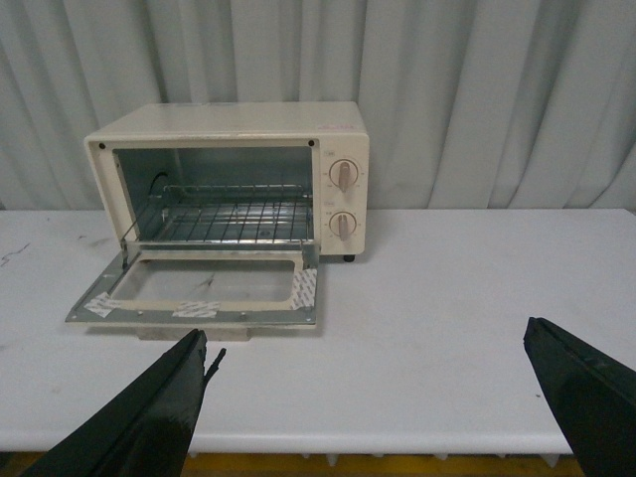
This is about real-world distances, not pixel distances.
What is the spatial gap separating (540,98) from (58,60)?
0.78 m

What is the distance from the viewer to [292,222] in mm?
627

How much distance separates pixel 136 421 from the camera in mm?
69

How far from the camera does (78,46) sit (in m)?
0.59

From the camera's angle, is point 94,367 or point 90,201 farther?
point 90,201

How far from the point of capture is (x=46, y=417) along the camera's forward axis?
365 mm

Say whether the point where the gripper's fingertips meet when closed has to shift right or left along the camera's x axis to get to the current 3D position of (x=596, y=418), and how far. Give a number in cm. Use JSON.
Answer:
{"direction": "right", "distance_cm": 4.7}

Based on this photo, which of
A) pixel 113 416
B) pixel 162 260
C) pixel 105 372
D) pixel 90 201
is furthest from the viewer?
pixel 90 201

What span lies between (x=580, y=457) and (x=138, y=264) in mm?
552

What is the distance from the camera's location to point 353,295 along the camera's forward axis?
1.748 feet

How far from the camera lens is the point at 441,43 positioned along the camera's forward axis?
60.3 centimetres

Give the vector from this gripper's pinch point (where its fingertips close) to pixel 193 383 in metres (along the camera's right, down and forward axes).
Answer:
(-0.036, 0.009, -0.010)

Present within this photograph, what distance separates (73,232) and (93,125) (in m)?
0.18

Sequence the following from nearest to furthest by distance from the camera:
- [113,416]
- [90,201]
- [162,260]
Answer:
1. [113,416]
2. [162,260]
3. [90,201]

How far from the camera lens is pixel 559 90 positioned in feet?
2.04

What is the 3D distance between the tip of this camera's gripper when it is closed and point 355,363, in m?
0.35

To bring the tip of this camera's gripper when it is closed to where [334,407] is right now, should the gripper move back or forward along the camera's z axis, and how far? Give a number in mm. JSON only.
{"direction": "forward", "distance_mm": 279}

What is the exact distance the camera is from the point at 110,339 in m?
0.46

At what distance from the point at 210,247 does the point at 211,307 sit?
11.1 centimetres

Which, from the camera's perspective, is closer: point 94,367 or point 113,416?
point 113,416

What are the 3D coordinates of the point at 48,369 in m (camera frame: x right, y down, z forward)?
(-0.285, 0.133, 0.413)

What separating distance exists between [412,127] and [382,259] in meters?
0.24

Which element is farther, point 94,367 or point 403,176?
point 403,176

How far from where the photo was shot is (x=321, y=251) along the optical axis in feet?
1.84

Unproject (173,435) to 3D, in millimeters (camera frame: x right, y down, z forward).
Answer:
(-30, 40, 81)

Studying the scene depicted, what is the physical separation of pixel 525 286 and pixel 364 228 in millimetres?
246

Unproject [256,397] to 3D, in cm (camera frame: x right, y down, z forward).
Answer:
(-6.0, 15.0, 38.6)
